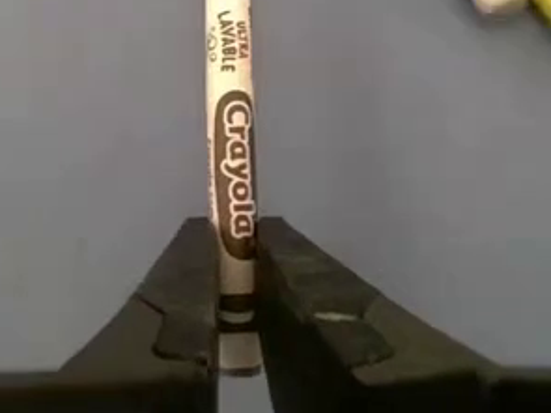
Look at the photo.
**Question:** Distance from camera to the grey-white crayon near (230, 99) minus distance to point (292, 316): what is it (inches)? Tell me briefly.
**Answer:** The grey-white crayon near (230, 99) is farther from the camera than point (292, 316) by 0.9 in.

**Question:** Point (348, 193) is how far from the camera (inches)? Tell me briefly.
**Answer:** The z-distance from the camera to point (348, 193) is 5.2 in.

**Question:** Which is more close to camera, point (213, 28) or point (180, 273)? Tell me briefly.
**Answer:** Between point (213, 28) and point (180, 273), the one closer to the camera is point (180, 273).

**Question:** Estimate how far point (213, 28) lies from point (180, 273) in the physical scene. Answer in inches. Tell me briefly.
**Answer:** In the real scene, point (180, 273) and point (213, 28) are separated by 1.8 in, point to point.

